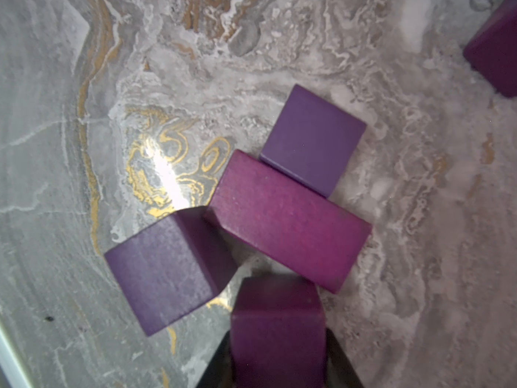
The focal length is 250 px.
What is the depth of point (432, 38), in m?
0.103
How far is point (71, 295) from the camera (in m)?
0.116
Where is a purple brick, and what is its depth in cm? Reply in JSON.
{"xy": [279, 353], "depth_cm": 7.8}
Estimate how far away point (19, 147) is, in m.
0.114
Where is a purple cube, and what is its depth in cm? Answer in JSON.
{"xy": [173, 267], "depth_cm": 8.3}
